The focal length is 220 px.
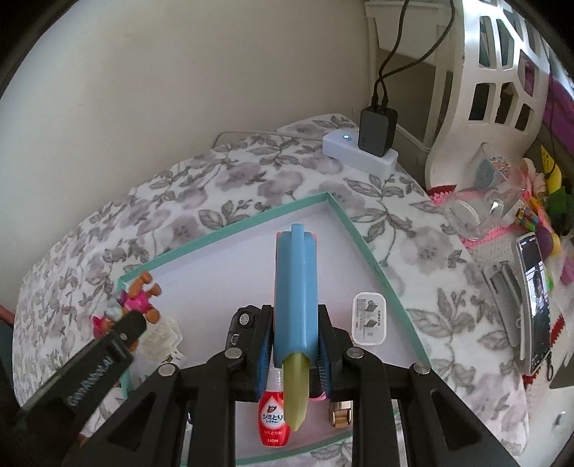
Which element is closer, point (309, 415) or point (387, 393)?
point (387, 393)

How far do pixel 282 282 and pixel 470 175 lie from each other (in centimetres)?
35.2

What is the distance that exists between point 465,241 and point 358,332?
20.7cm

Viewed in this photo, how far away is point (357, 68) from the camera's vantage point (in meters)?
0.352

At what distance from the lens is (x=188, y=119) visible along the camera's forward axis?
0.354m

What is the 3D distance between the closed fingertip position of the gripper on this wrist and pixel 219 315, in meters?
0.120

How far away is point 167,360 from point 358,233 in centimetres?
23.2

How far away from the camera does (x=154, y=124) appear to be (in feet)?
1.091

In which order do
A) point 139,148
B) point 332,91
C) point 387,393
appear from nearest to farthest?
point 387,393 → point 139,148 → point 332,91

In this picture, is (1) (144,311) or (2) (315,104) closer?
(1) (144,311)

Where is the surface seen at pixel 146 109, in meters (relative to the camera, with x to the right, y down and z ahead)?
(-0.286, -0.287, 0.298)

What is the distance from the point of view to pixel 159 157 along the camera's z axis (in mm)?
390

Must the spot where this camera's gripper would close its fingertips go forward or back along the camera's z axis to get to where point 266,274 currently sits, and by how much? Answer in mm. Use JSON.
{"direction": "forward", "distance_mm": 105}

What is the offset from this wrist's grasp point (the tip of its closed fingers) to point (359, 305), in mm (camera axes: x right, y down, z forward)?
(52, 4, 34)

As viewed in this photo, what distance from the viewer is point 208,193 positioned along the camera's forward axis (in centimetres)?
32.2

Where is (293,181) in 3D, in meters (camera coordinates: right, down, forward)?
(0.004, -0.103, 0.307)

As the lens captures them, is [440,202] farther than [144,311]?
Yes

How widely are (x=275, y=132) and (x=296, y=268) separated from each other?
14.97 inches

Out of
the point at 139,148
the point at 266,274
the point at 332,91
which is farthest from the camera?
the point at 332,91

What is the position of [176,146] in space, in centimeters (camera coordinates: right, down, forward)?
(-24.6, -23.0, 38.8)

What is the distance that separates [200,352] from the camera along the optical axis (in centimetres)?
19.8

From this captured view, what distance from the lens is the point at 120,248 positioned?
28.6 cm

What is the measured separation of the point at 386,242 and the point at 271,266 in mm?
134

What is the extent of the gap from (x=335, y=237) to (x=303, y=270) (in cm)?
15.5

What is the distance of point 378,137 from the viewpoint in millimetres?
249

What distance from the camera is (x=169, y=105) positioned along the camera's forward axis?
1.030 feet

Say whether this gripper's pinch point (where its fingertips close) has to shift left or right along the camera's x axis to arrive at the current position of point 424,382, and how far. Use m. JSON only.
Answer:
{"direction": "right", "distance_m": 0.044}
